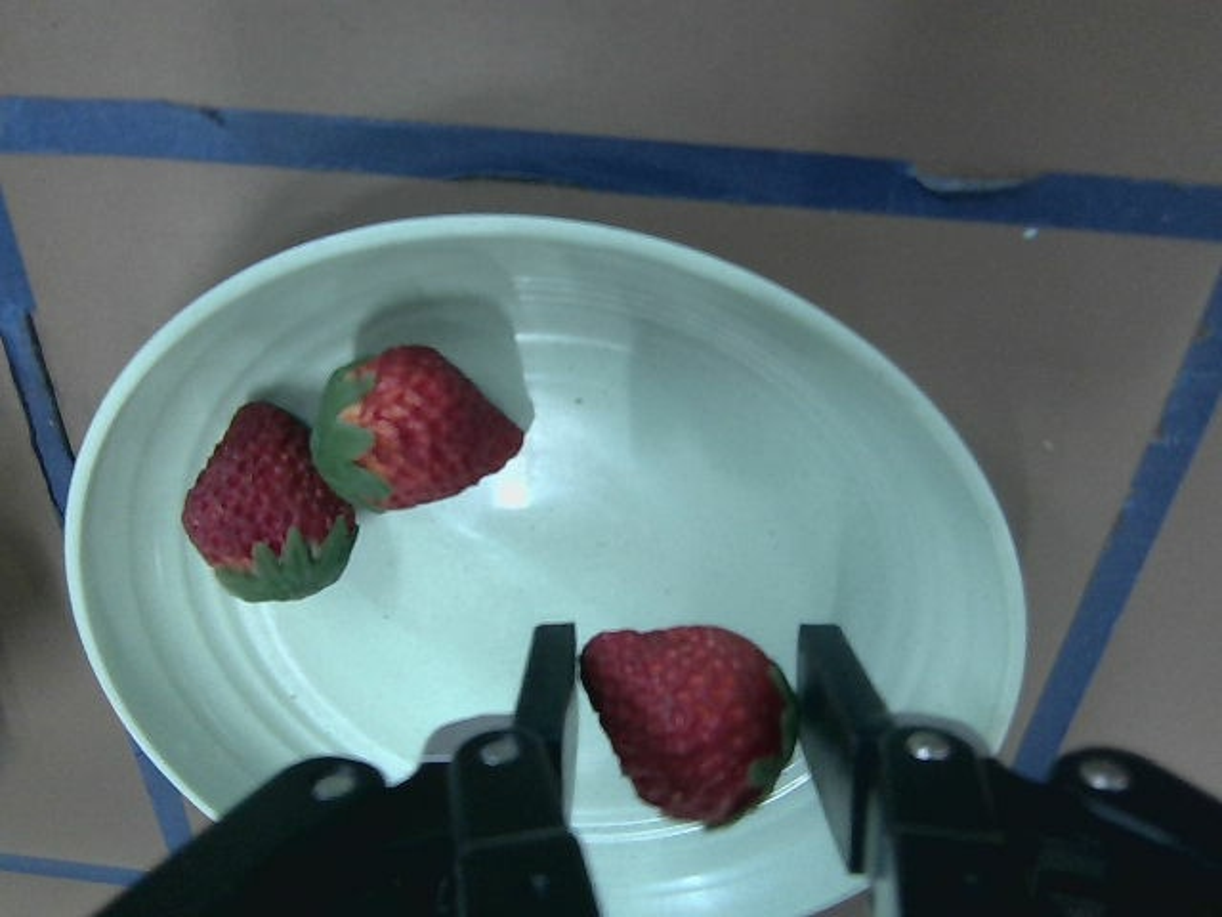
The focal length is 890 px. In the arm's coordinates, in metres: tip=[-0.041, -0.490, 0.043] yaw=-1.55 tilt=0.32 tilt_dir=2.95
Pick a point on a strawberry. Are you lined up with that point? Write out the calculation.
Strawberry: at (697, 711)
Going straight down, the gripper lands at: (690, 672)
Offset right in the image ≈ 0.001 m
Offset up in the image ≈ 0.016 m, ignoring height (the point only appears below the landing spot because of the viewpoint)
Image right, in the arm's axes = (cos(yaw), sin(yaw)) = (cos(-1.55), sin(-1.55)) = (0.021, -1.000)
Image up, in the arm's axes = (-sin(yaw), cos(yaw)) = (1.000, 0.021)
Move = offset right × image right + offset up × image up = 0.001 × (0.021, -1.000) + 0.016 × (1.000, 0.021) = (0.016, -0.001) m
New position = tip + move = (-0.041, -0.490) + (0.016, -0.001) = (-0.025, -0.491) m
Distance to move = √(0.016² + (-0.001)²) = 0.016 m
Lined up (within 0.02 m)? 0.016 < 0.02, so yes
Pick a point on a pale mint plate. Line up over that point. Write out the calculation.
Pale mint plate: at (728, 467)
Going straight down, the gripper lands at: (690, 672)
Offset right in the image ≈ 0.006 m
Offset up in the image ≈ 0.022 m
Image right, in the arm's axes = (cos(yaw), sin(yaw)) = (cos(-1.55), sin(-1.55)) = (0.021, -1.000)
Image up, in the arm's axes = (-sin(yaw), cos(yaw)) = (1.000, 0.021)
Move = offset right × image right + offset up × image up = 0.006 × (0.021, -1.000) + 0.022 × (1.000, 0.021) = (0.022, -0.006) m
New position = tip + move = (-0.041, -0.490) + (0.022, -0.006) = (-0.019, -0.496) m
Distance to move = √(0.022² + (-0.006)²) = 0.023 m
Lined up already (within 0.02 m)? 0.023 ≥ 0.02, so no
